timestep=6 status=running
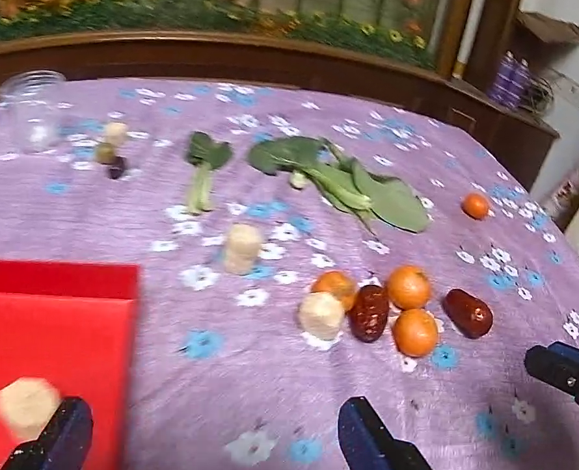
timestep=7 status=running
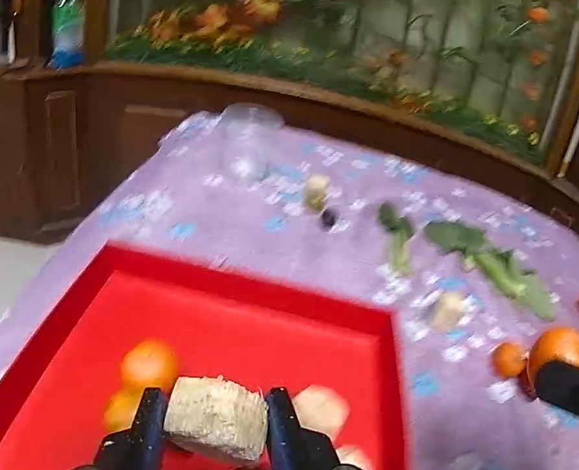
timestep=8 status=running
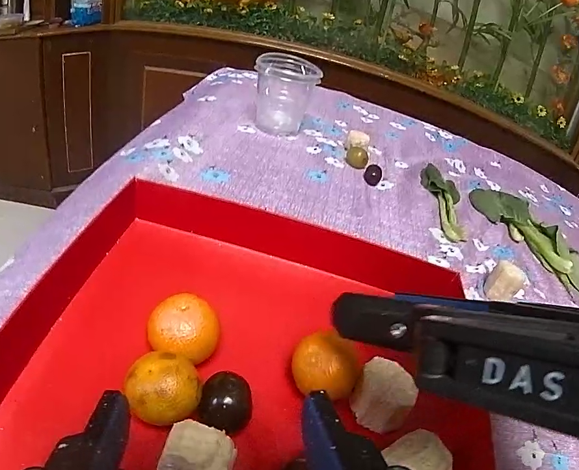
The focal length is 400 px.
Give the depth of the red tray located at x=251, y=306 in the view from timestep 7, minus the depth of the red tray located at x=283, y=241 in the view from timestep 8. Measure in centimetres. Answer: 4.3 centimetres
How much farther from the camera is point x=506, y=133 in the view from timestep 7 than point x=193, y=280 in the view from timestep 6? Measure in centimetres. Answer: 109.4 centimetres
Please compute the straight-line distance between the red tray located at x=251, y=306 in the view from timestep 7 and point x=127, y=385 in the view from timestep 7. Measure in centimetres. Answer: about 12.6 centimetres
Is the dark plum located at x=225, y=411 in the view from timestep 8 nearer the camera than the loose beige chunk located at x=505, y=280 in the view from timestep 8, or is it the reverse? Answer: the dark plum
